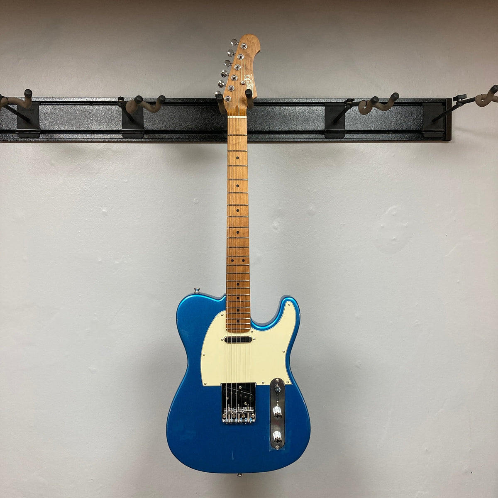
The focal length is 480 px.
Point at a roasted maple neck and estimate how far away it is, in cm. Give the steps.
Location: (238, 226)
Edges: (238, 111), (238, 332)
Size in pixels = 332 - 111 = 221 px
Actual size ~ 49.4 cm
Depth = focal length * actual size / size in pixels = 480 * 49.4 / 221 = 107.3 cm
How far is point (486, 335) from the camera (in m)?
1.244
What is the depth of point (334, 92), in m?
1.233
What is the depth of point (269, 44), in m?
1.226
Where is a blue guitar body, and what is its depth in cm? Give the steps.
Location: (205, 403)
Edges: (206, 295), (247, 471)
Size in pixels = sqrt((247 - 206)**2 + (471 - 295)**2) = 181 px
Actual size ~ 39.3 cm
Depth = focal length * actual size / size in pixels = 480 * 39.3 / 181 = 104.2 cm
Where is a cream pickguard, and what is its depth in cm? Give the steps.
Location: (247, 354)
Edges: (201, 366), (289, 340)
Size in pixels = sqrt((289 - 201)**2 + (366 - 340)**2) = 92 px
Actual size ~ 20.2 cm
Depth = focal length * actual size / size in pixels = 480 * 20.2 / 92 = 105.4 cm
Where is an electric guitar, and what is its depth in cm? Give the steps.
Location: (235, 348)
Edges: (238, 473), (247, 34)
Size in pixels = sqrt((247 - 238)**2 + (473 - 34)**2) = 439 px
Actual size ~ 95.9 cm
Depth = focal length * actual size / size in pixels = 480 * 95.9 / 439 = 104.9 cm
